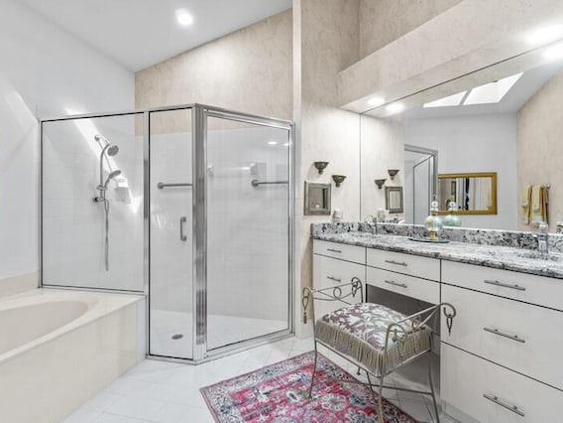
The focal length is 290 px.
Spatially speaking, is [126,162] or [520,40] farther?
[126,162]

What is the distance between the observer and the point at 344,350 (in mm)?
1481

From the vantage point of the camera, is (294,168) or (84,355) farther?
(294,168)

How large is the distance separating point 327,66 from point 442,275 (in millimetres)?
2101

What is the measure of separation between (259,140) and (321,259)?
47.5 inches

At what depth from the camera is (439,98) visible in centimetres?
220

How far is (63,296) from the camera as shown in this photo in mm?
2272

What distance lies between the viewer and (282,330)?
8.46 ft

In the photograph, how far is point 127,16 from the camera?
2.59 m

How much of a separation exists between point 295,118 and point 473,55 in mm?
1373

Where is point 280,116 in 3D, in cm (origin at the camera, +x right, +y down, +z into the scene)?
(-1, -101, 307)

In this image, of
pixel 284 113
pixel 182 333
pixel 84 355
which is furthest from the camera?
pixel 284 113

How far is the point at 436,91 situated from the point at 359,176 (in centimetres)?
96

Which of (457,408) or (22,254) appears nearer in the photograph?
(457,408)

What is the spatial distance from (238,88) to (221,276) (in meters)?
2.06

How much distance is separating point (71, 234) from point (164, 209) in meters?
0.83

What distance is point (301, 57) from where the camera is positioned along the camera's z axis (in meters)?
2.52

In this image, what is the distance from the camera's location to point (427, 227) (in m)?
2.06

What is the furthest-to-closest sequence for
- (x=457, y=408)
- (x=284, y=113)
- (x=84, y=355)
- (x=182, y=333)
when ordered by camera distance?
(x=284, y=113), (x=182, y=333), (x=84, y=355), (x=457, y=408)

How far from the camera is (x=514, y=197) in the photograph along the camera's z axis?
177 cm

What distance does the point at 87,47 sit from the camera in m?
2.82

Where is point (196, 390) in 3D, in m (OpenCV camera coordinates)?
(-0.52, 1.10, 1.80)

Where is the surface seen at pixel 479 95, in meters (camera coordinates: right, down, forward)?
(1.39, -0.81, 1.95)
